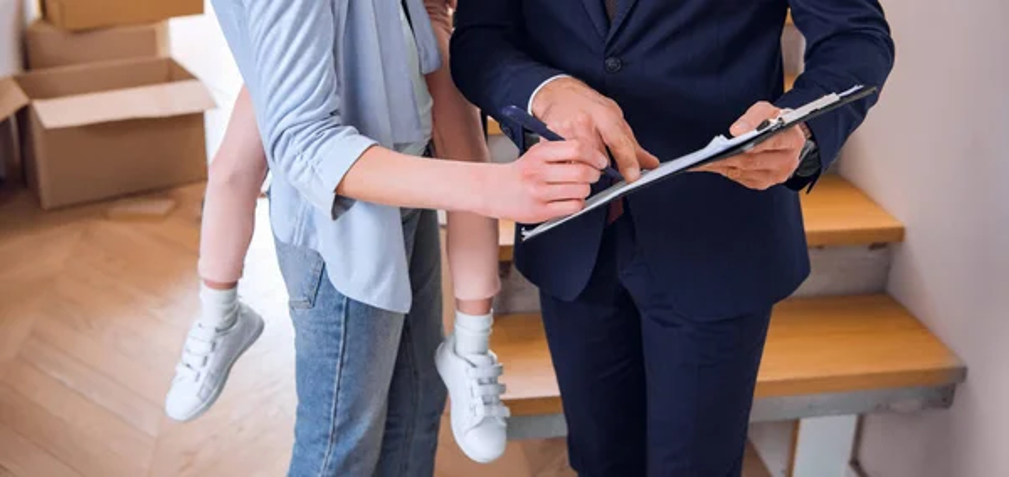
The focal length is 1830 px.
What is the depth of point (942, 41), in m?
2.310
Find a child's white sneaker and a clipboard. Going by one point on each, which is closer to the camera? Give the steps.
Child's white sneaker: at (475, 400), depth ≈ 189.6 cm
Clipboard: at (713, 153), depth ≈ 154.9 cm
Depths: 154.9 < 189.6
Closer to the camera: clipboard
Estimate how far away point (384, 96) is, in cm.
171.8
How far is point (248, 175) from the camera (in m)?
1.924
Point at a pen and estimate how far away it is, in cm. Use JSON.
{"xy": [547, 133], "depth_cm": 164.5}
